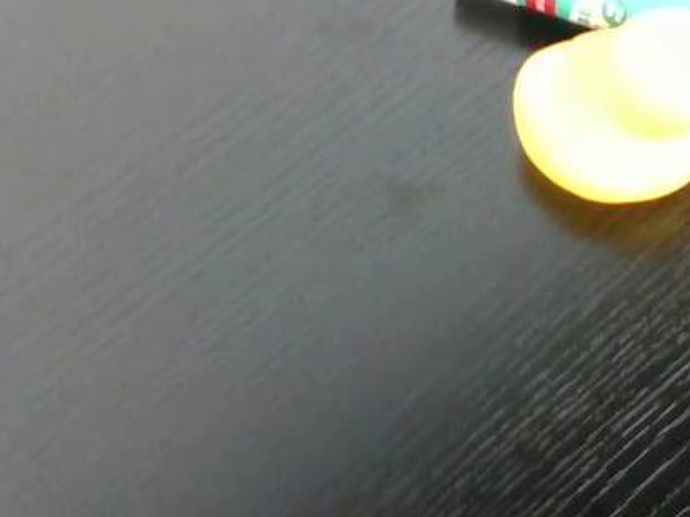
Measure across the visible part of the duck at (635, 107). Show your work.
True size ≈ 3.9 cm
Edges: (609, 29), (665, 193)
Size in the image = √((665 - 609)² + (193 - 29)²) = 173 px
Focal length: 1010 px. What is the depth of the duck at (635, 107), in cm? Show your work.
Depth = focal length × true size / size in the image = 1010 × 3.9 / 173 = 22.8 cm
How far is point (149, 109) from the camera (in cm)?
28.0
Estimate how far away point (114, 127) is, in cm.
27.8
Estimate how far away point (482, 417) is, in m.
0.226
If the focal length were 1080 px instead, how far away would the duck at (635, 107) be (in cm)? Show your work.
Depth = focal length × true size / size in the image = 1080 × 3.9 / 173 = 24.3 cm
